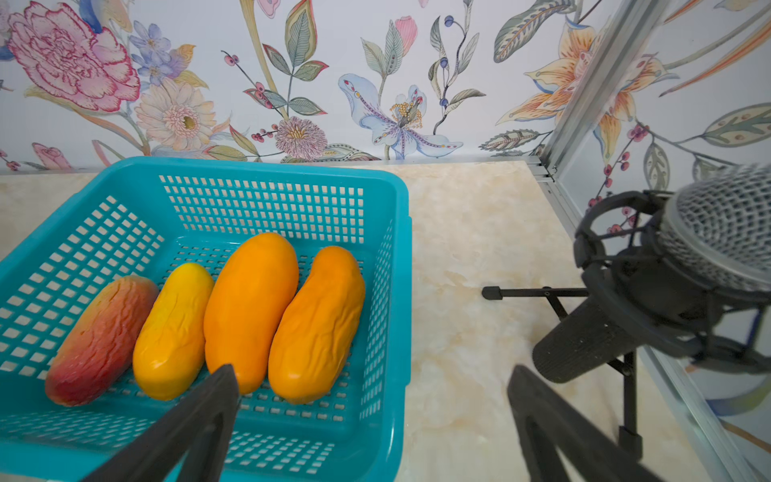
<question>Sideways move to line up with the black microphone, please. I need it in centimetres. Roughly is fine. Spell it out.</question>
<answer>Fifteen centimetres to the right</answer>
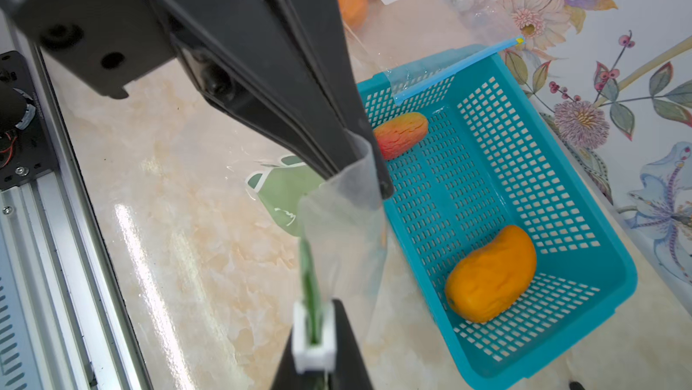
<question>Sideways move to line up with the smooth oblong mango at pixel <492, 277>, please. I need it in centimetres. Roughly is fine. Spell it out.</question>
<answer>Twenty-one centimetres to the right</answer>
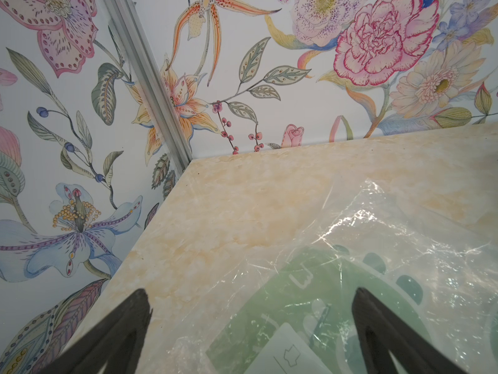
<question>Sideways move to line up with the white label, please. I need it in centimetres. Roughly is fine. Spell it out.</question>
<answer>Three centimetres to the right</answer>
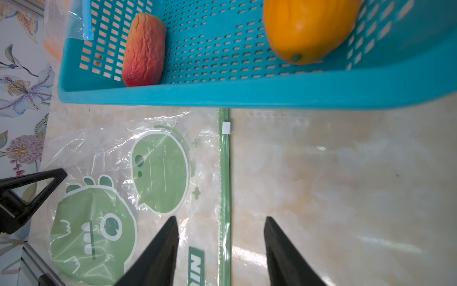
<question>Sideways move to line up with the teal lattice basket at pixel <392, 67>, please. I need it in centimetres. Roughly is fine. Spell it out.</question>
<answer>Five centimetres to the right</answer>
